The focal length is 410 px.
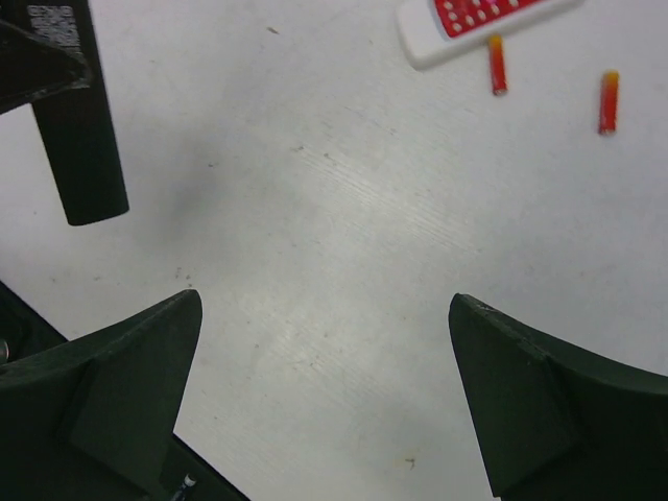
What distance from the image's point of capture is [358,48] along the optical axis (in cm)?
34.3

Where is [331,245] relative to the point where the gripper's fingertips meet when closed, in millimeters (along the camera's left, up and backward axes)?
(-3, 21, -184)

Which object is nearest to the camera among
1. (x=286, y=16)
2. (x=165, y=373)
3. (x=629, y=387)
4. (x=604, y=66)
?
(x=629, y=387)

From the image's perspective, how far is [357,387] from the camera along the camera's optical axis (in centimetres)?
31.8

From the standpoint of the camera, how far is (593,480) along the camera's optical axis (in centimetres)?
7.2

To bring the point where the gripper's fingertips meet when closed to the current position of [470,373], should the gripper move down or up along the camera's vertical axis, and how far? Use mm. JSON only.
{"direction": "down", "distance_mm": 20}

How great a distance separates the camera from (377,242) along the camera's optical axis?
324mm

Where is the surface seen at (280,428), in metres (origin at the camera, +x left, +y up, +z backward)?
(0.042, -0.144, -0.329)

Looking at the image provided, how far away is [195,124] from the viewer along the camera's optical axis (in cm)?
37.4

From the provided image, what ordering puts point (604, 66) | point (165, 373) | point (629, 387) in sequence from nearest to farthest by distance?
point (629, 387) → point (165, 373) → point (604, 66)

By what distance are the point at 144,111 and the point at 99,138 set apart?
0.162 meters

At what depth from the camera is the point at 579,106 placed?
298mm

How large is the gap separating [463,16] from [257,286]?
26.6 cm

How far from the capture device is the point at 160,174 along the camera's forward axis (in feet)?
1.241

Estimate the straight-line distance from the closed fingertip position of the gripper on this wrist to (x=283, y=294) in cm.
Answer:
19.4

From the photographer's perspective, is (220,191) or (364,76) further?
(220,191)

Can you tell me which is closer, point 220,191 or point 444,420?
point 444,420

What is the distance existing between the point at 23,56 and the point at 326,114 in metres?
0.207

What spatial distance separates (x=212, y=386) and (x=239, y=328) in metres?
0.055

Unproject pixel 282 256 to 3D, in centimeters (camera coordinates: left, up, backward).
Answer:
(4.1, -0.6, -34.3)

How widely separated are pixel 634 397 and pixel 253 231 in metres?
0.314

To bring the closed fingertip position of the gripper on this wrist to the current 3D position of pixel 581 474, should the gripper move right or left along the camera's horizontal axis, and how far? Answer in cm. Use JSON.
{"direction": "right", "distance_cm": 4.8}

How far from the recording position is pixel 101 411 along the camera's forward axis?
8.4 centimetres

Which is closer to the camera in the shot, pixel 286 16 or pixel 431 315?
pixel 431 315

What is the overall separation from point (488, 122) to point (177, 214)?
0.273m

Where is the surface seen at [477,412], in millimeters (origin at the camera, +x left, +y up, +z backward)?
(-43, -49, -121)

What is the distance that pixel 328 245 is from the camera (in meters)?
0.334
